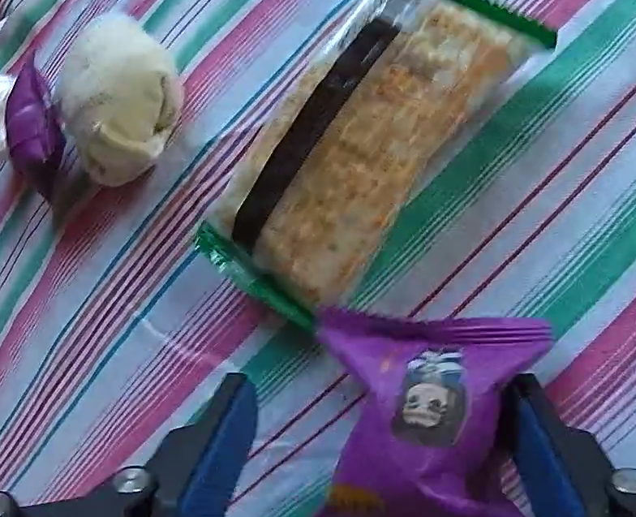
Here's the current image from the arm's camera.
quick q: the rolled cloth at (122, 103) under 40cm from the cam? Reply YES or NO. YES
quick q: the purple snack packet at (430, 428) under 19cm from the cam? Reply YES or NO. YES
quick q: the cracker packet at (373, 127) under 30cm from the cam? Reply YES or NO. YES
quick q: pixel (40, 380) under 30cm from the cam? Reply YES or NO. YES
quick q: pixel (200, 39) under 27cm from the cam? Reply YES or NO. YES
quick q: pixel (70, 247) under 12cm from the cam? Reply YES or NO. NO
